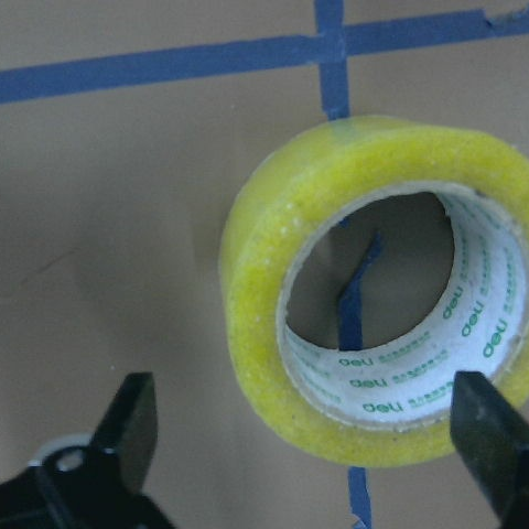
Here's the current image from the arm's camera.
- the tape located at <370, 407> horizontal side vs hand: Right.
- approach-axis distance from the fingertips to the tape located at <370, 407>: 1.7 centimeters.
